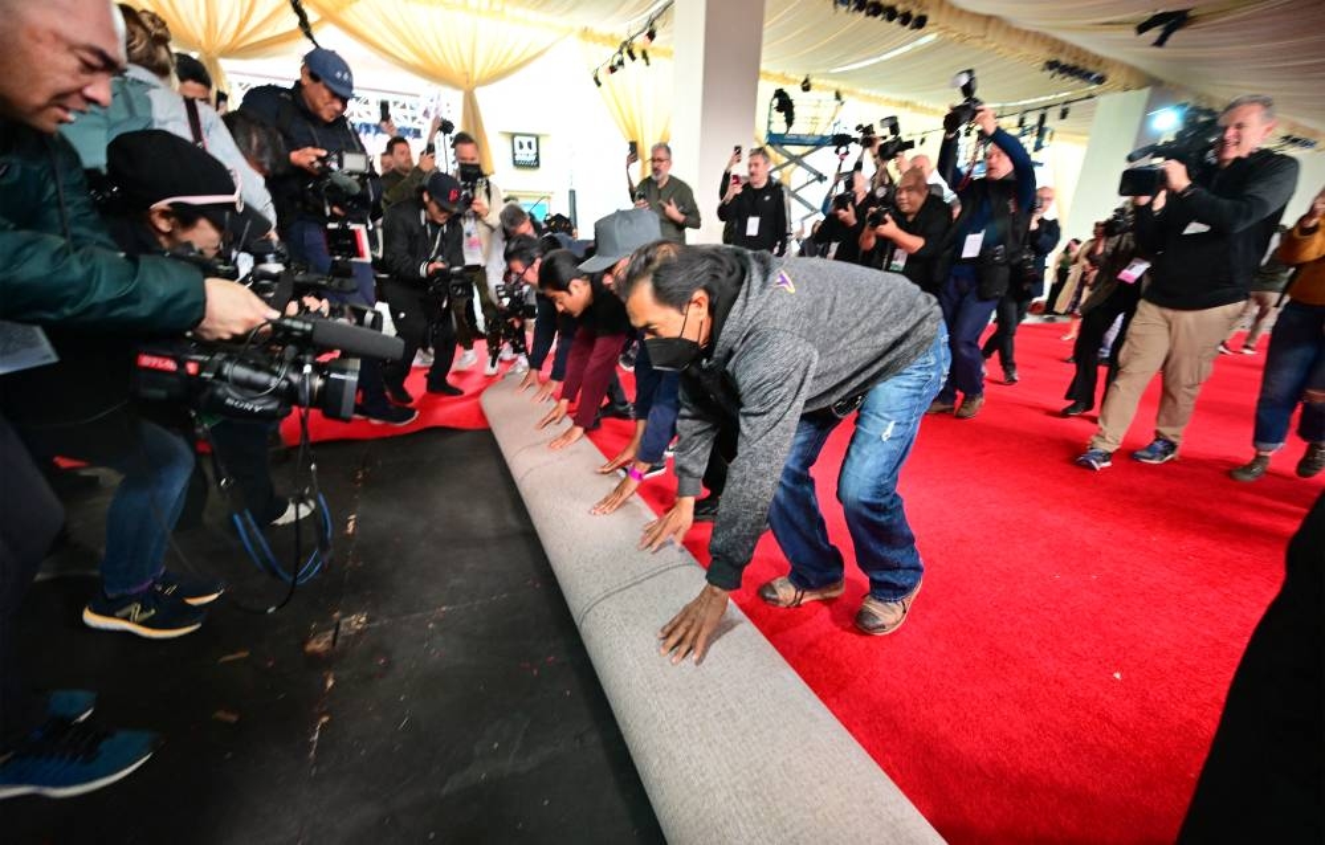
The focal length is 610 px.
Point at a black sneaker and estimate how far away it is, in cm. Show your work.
Pixel: (143, 615)
Endpoints: (84, 611), (204, 617)
Size in the image = sqrt((204 - 84)^2 + (617 - 611)^2) = 120 px
Physical size ≈ 32.0 cm
Depth = focal length * physical size / size in the image = 610 * 32.0 / 120 = 162.7 cm
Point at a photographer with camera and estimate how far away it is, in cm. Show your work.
Pixel: (1195, 276)
Endpoints: (1105, 466), (1264, 98)
Size in the image = sqrt((1264 - 1105)^2 + (466 - 98)^2) = 401 px
Physical size ≈ 151.2 cm
Depth = focal length * physical size / size in the image = 610 * 151.2 / 401 = 230.0 cm
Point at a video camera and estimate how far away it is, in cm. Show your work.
Pixel: (272, 355)
Endpoints: (134, 379), (399, 339)
Size in the image = sqrt((399 - 134)^2 + (379 - 339)^2) = 268 px
Physical size ≈ 56.4 cm
Depth = focal length * physical size / size in the image = 610 * 56.4 / 268 = 128.4 cm
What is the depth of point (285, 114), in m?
2.658
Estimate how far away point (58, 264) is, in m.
1.068
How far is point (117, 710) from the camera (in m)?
1.416
